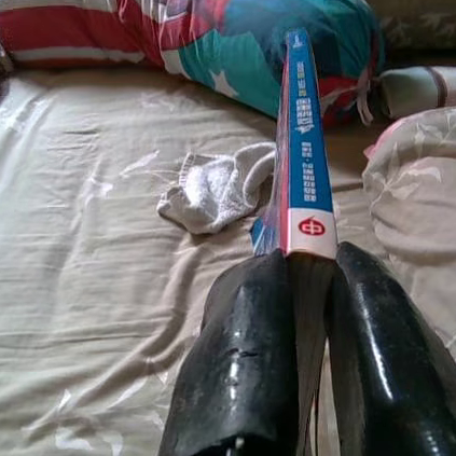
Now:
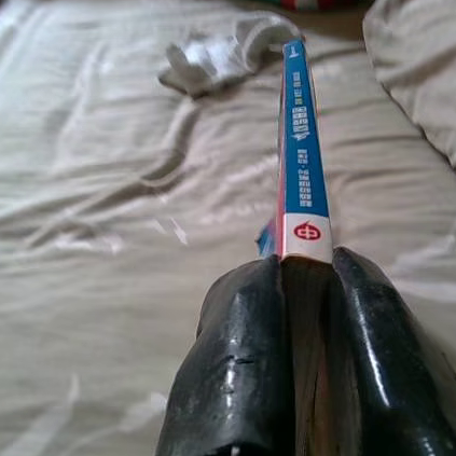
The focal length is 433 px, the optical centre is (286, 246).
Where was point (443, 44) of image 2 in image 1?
[443, 238]
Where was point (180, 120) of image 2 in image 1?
[181, 268]
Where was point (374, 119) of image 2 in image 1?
hidden
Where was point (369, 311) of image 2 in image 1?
on the gripper
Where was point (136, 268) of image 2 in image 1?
out of view
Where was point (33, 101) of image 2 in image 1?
[32, 233]
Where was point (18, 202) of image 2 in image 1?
[16, 376]
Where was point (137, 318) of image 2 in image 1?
out of view
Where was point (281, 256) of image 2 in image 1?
on the gripper
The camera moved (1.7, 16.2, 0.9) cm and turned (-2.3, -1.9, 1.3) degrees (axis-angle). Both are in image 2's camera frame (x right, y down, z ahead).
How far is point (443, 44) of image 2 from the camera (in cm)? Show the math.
Same point in image 1: (443, 238)
Lens distortion: small
Corrected for the turn = (443, 238) rotated by (2.3, 1.9, -1.3) degrees = (459, 217)
Disparity in y = 217 − 44 = 173 px
Pixels from centre = 217 − 246 = -29 px
Depth = (focal length × move down − pixels from centre × move ahead) / disparity = (433 × 16.2 − (-29) × 0.9) / 173 = (7014.6 − (-26.1)) / 173 = 7040.7 / 173 = 40.7 cm
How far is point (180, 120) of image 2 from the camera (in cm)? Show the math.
Same point in image 1: (181, 268)
Lens distortion: small
Corrected for the turn = (181, 268) rotated by (2.3, 1.9, -1.3) degrees = (197, 253)
Disparity in y = 253 − 120 = 133 px
Pixels from centre = 253 − 246 = 7 px
Depth = (focal length × move down − pixels from centre × move ahead) / disparity = (433 × 16.2 − 7 × 0.9) / 133 = (7014.6 − 6.3) / 133 = 7008.3 / 133 = 52.7 cm
